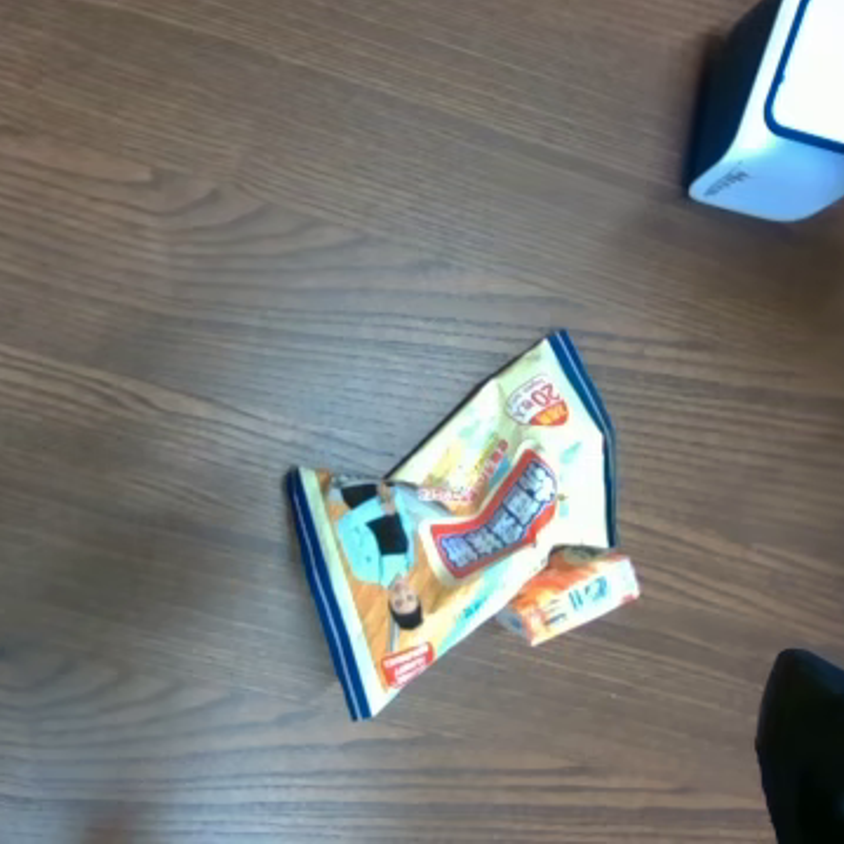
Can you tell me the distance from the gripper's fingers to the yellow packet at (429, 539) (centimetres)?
The fingertips are 32.9 centimeters from the yellow packet at (429, 539).
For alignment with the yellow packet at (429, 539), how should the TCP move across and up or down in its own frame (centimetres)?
Aligning the claw with the yellow packet at (429, 539) in the gripper's frame takes 4.5 centimeters right and 17.0 centimeters down.
